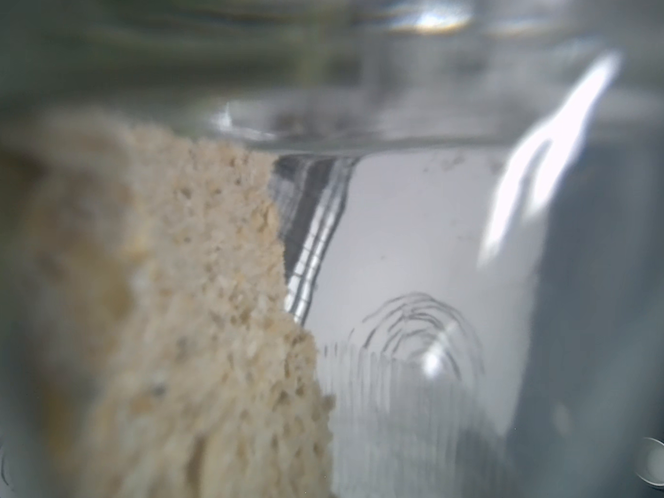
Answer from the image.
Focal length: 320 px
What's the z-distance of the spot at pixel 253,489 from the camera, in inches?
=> 2.8 inches
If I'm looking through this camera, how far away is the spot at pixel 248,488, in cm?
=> 7.1 centimeters
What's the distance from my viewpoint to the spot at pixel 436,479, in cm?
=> 25.2 centimeters
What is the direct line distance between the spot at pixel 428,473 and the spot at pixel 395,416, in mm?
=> 52 millimeters
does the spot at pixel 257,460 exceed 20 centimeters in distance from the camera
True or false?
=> false
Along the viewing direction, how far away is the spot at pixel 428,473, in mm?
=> 250 millimeters
